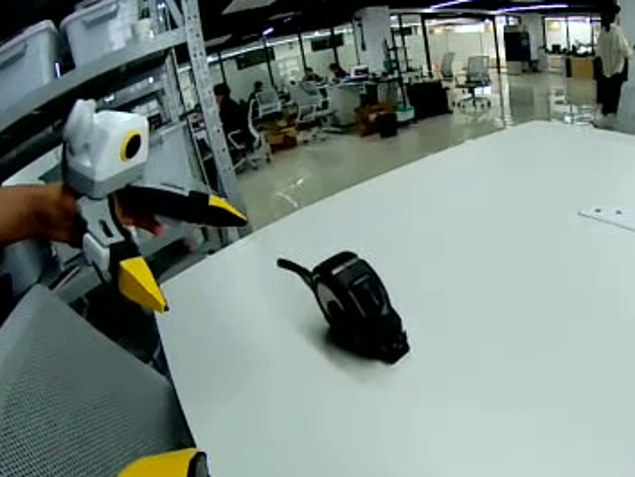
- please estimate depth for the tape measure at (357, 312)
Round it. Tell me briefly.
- I'd say 33 cm.
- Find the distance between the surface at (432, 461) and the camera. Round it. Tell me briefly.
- About 23 cm.
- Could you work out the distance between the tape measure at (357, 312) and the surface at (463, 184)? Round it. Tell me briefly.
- My estimate is 45 cm.
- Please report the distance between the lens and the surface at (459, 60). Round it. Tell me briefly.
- Maybe 541 cm.
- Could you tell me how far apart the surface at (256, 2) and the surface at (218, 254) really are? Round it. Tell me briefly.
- Just about 554 cm.
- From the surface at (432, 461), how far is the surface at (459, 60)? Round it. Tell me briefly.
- Approximately 639 cm.
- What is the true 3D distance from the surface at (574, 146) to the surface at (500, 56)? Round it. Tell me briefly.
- They're about 552 cm apart.
